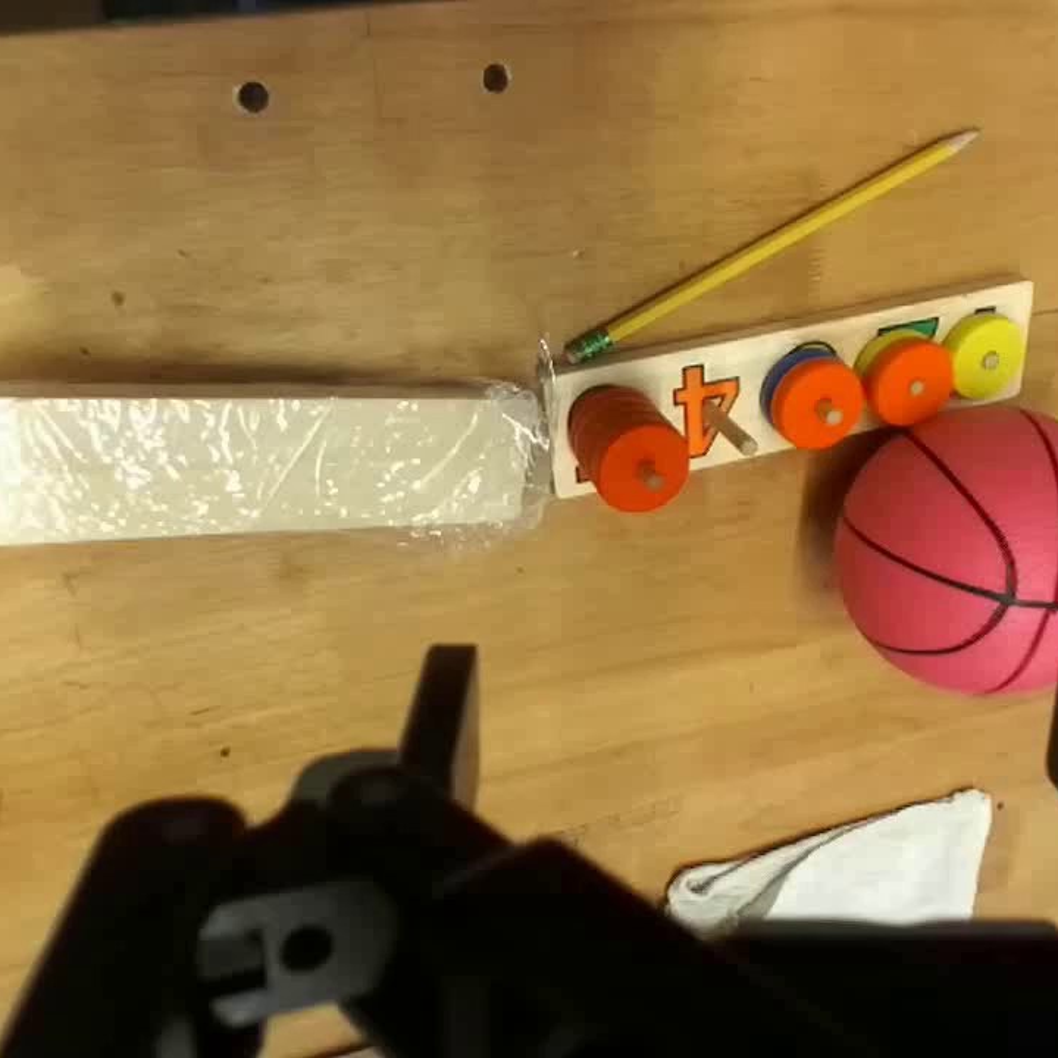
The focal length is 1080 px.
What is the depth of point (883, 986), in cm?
8.9
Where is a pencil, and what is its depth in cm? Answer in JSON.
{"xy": [783, 243], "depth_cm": 41.5}
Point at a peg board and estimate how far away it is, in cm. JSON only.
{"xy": [754, 348], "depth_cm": 42.6}
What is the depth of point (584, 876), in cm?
9.3
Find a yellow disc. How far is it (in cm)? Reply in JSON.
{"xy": [986, 353], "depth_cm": 45.0}
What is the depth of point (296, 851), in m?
0.112
